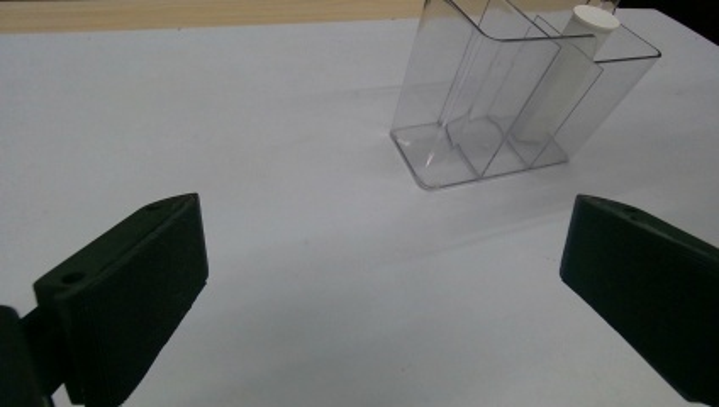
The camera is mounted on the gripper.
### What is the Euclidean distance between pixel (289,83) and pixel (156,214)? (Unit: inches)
9.0

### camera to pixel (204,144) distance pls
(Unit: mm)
233

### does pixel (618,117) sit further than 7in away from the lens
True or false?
True.

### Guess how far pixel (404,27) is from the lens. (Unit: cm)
35.9

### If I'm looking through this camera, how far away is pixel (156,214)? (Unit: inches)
3.0

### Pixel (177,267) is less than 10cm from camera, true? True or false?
True.

